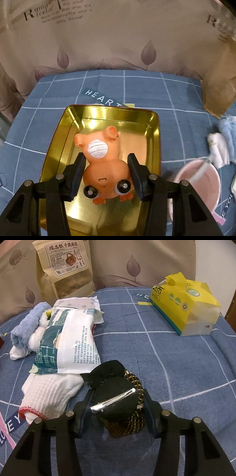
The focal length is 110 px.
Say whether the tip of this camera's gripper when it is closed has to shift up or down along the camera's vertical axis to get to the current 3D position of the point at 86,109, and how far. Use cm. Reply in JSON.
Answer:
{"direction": "up", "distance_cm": 6.0}

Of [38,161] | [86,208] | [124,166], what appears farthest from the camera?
[38,161]

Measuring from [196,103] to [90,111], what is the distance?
299 millimetres

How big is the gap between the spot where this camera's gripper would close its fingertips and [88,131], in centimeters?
10.7

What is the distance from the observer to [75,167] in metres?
0.08

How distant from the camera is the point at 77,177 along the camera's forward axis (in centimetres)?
7.6

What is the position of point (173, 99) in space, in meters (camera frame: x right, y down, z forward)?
(0.150, -0.050, 0.273)

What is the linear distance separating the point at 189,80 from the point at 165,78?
0.354 ft

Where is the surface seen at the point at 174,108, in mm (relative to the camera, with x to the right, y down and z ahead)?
(144, -25, 256)

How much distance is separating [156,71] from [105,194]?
0.39m

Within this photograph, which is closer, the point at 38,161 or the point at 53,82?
the point at 38,161

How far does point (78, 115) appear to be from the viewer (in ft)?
0.74

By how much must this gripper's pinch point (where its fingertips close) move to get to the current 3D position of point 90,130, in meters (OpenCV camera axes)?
(-0.042, -0.017, 0.096)

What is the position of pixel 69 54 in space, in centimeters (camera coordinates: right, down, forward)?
(-14.9, -20.7, 29.1)

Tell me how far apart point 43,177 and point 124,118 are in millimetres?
184

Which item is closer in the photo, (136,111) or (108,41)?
(136,111)

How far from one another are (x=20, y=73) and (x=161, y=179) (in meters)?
0.52

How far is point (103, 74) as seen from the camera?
13.04 inches

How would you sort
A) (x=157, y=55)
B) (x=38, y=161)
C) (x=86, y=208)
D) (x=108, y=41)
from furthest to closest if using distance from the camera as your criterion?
(x=157, y=55)
(x=108, y=41)
(x=38, y=161)
(x=86, y=208)

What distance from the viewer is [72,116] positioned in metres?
0.22

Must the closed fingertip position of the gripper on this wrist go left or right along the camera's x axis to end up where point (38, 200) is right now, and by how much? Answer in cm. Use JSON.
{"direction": "left", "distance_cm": 4.3}

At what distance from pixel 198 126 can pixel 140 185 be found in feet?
0.82

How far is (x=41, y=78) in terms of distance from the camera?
0.35 meters

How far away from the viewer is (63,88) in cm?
30.6

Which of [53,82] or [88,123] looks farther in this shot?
[53,82]

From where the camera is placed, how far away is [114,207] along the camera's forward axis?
0.463ft

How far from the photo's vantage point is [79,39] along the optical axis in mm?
252
